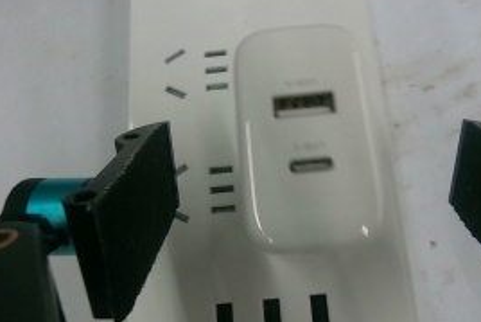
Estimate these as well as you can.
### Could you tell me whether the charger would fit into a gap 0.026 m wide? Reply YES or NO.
NO

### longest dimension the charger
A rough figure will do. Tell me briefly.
The physical length of the charger comes to roughly 0.08 m.

